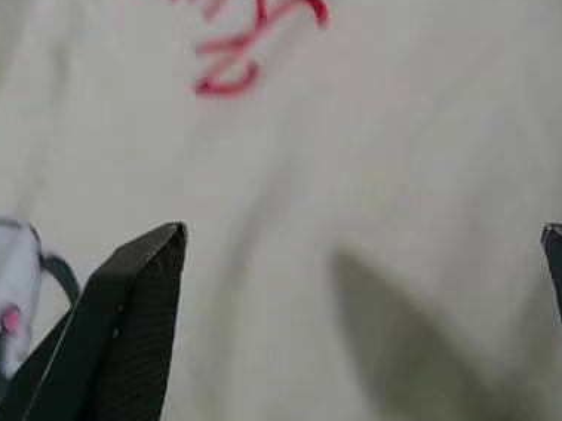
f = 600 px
the surface at 537,105-to-surface at 386,30 depth gap: 2.7 centimeters
camera depth of the surface at 326,229: 14.6 centimeters
the surface at 439,80 camera depth: 13.7 centimeters
spatial distance the surface at 326,229 to the surface at 439,80: 4.4 centimeters
direct distance the surface at 441,417–the surface at 386,30: 9.3 centimeters
